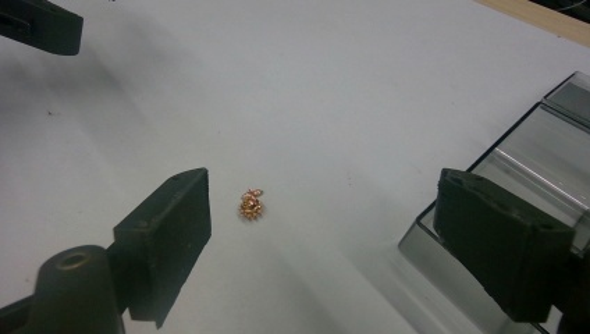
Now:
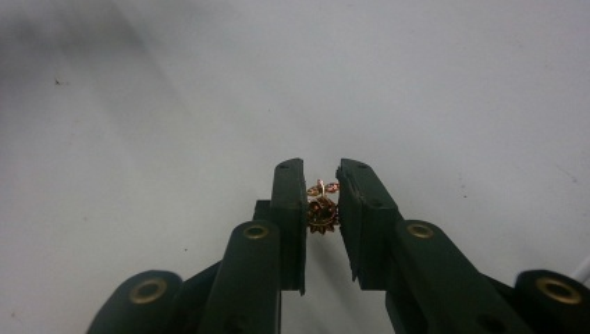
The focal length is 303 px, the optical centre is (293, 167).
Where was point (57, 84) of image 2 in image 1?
[50, 114]
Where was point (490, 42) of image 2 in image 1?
[376, 81]
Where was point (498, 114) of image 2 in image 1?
[376, 130]
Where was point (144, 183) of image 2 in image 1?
[123, 185]
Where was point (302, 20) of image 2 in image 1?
[244, 65]
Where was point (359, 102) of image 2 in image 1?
[283, 124]
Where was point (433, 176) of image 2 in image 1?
[330, 172]
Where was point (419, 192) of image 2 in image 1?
[320, 183]
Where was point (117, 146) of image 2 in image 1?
[101, 160]
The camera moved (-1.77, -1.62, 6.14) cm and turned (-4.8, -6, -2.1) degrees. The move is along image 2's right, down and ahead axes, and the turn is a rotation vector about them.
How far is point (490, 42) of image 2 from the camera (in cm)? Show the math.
In image 1: (376, 81)
Lens distortion: small
With the camera's turn undone = (376, 81) rotated by (4.8, 6, 2.1) degrees = (418, 53)
Parallax in x = 418 - 490 = -72 px
Pixels from centre = 418 - 293 = 125 px
Depth = (focal length · move right - pixels from centre · move ahead) / parallax = (303 · (-1.77) - 125 · 6.14) / (-72) = (-536.31 - 767.5) / (-72) = -1303.81 / (-72) = 18.1 cm
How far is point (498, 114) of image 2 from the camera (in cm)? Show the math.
In image 1: (376, 130)
Lens distortion: small
With the camera's turn undone = (376, 130) rotated by (4.8, 6, 2.1) degrees = (415, 106)
Parallax in x = 415 - 498 = -83 px
Pixels from centre = 415 - 293 = 122 px
Depth = (focal length · move right - pixels from centre · move ahead) / parallax = (303 · (-1.77) - 122 · 6.14) / (-83) = (-536.31 - 749.08) / (-83) = -1285.39 / (-83) = 15.5 cm
